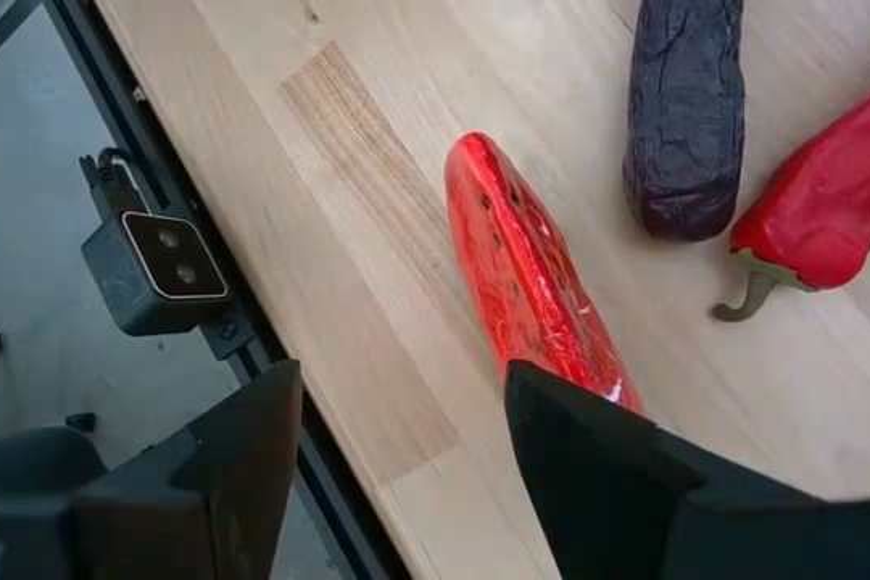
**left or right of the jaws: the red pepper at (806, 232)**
right

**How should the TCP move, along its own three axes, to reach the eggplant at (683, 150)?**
0.091 m right, 0.039 m up, 0.074 m forward

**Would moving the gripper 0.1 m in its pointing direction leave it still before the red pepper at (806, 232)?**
no

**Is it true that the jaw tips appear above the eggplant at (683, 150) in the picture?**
no

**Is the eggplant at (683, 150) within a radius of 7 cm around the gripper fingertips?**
no

